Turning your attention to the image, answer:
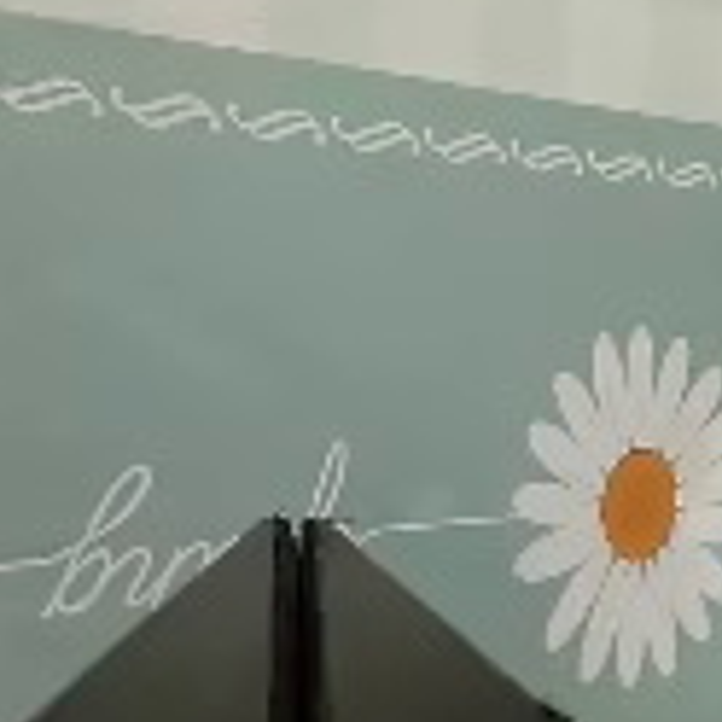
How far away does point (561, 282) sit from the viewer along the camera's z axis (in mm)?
460

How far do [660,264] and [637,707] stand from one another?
0.154m

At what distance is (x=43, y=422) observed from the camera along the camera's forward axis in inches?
13.59

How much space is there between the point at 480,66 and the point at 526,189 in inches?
1.66

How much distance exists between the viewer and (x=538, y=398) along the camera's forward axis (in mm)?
454

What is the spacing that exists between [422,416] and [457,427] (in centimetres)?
1.5

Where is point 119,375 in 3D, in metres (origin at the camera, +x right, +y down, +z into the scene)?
(-0.062, 0.004, 0.358)

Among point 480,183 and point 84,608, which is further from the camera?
point 480,183

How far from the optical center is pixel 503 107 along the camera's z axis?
44.1cm

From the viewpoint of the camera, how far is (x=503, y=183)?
442 millimetres

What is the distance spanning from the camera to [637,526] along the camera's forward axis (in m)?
0.486

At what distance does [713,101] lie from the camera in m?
0.506

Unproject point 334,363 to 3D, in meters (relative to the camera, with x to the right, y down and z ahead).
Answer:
(-0.008, 0.001, 0.401)

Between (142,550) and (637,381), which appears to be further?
(637,381)

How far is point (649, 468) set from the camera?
0.490 metres

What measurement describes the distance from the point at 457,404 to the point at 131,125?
13.7 centimetres

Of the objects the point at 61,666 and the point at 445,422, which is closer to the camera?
the point at 61,666

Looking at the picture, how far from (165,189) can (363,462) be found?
0.331 ft

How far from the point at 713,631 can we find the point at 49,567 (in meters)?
0.269

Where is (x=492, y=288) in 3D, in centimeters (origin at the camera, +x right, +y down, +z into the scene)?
(4.1, -2.3, 44.0)

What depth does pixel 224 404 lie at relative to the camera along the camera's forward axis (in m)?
0.378
